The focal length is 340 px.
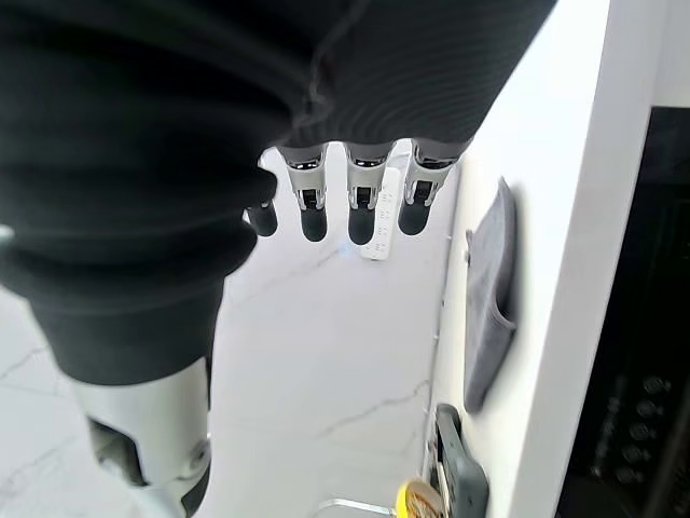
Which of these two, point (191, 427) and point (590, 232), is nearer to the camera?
point (191, 427)

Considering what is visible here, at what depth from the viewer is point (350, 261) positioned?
2.803 ft

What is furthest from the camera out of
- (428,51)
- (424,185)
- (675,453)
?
(675,453)

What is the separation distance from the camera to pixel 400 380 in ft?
2.94

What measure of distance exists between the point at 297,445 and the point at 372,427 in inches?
9.37

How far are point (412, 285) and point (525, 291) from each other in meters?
0.52

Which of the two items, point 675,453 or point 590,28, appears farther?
point 675,453

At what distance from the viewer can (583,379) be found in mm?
280

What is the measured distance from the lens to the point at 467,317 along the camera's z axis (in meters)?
0.50

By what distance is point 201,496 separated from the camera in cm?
8.9

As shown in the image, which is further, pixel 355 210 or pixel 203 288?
pixel 355 210

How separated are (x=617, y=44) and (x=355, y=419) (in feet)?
3.01

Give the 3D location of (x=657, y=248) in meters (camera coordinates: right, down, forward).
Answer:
(0.267, -0.025, 0.272)

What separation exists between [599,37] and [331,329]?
0.76m

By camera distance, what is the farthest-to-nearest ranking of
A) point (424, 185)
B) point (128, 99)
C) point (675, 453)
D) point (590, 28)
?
point (675, 453) → point (590, 28) → point (424, 185) → point (128, 99)

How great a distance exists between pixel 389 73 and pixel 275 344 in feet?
3.02

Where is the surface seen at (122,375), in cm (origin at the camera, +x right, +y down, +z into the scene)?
(-3.7, 1.7, 6.1)

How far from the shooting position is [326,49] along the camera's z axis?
0.06 m

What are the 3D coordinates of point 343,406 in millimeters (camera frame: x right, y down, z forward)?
(39, 357, 946)

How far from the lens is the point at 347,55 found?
2.47 inches

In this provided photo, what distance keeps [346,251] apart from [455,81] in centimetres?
77.9

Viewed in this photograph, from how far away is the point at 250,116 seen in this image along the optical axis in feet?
0.19

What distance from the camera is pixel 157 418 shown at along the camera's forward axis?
6.7 centimetres
